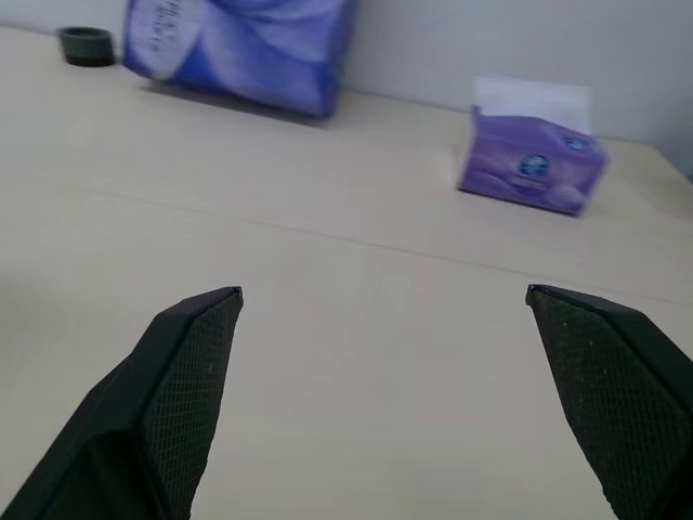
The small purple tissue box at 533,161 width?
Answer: 8.0 cm
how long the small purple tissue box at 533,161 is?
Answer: 12.2 cm
